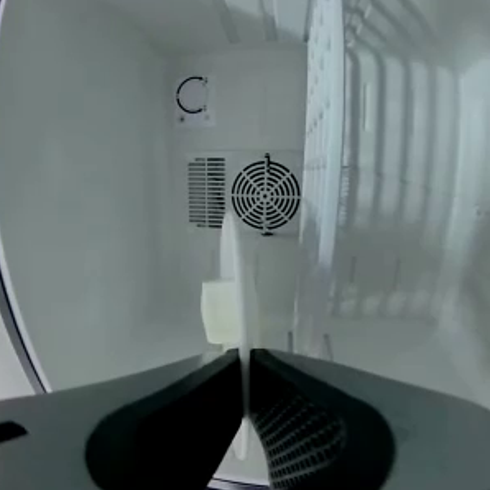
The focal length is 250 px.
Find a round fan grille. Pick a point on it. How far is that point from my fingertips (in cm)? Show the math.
Where the fingertips would meet: at (228, 341), depth ~ 10.7 cm
Round fan grille: at (265, 189), depth ~ 26.9 cm
Forward = object depth - fingertip depth = 26.9 - 10.7 = 16.2 cm
Right of the fingertips ~ 3.1 cm
Down from the fingertips ~ -9.1 cm
Total distance = sqrt(forward**2 + right**2 + down**2) = sqrt(16.2**2 + 3.1**2 + (-9.1)**2) = 18.8 cm
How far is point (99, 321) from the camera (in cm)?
21.8
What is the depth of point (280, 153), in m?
0.26
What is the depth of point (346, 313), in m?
0.29
